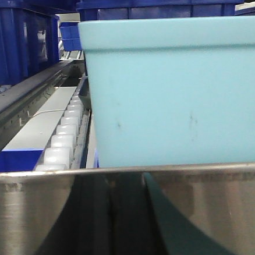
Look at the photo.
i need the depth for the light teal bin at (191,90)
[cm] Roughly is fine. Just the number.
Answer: 21
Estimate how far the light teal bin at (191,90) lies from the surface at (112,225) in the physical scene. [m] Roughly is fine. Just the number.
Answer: 0.15
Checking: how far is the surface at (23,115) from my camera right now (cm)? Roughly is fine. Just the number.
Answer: 48
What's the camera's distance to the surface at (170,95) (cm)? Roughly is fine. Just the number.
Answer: 21
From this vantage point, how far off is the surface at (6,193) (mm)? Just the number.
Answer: 194
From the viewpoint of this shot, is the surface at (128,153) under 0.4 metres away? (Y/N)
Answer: Y.
